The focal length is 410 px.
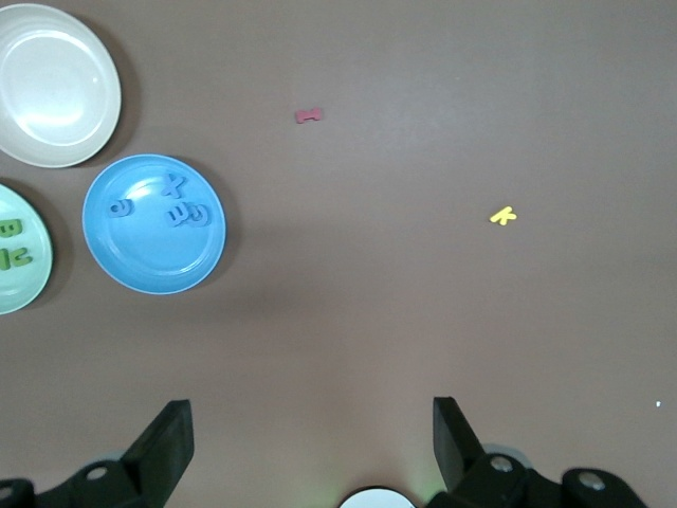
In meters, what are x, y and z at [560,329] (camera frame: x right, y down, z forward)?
(0.346, 0.117, 0.642)

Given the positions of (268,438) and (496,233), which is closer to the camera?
(496,233)

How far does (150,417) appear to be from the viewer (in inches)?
26.03

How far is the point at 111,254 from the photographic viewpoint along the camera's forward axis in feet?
1.92

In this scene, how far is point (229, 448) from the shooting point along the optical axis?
0.68 metres

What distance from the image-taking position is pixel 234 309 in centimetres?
62.3

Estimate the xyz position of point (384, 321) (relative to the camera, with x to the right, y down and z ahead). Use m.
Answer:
(0.067, 0.101, 0.633)

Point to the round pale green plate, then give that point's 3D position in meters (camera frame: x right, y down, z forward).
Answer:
(19, 264), at (-0.468, 0.012, 0.590)

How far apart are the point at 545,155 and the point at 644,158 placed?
14.7 centimetres

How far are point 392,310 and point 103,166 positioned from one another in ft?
1.54

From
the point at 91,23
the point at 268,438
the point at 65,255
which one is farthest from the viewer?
the point at 268,438

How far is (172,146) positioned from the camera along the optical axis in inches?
22.41

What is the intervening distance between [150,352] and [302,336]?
23.8 centimetres

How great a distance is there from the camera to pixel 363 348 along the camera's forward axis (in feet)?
2.11

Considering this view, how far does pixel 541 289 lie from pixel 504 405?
0.669ft

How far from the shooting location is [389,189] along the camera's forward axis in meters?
0.59

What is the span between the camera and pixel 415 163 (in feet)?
1.91

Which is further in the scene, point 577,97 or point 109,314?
point 109,314
